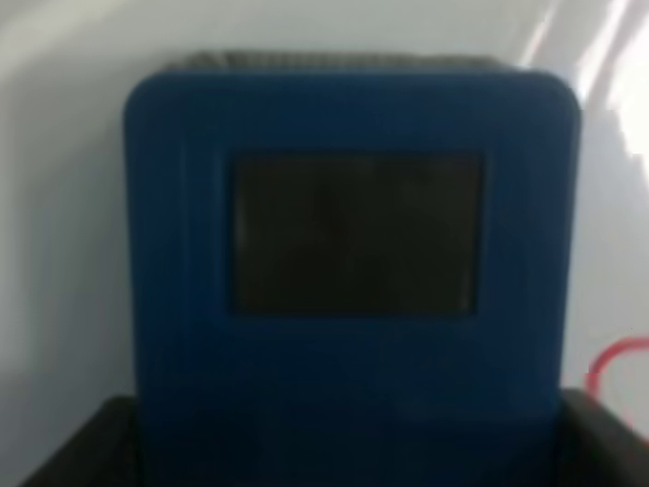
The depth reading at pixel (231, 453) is 0.098 m.
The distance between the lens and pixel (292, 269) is 0.095 m.
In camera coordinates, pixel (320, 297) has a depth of 0.096 m.
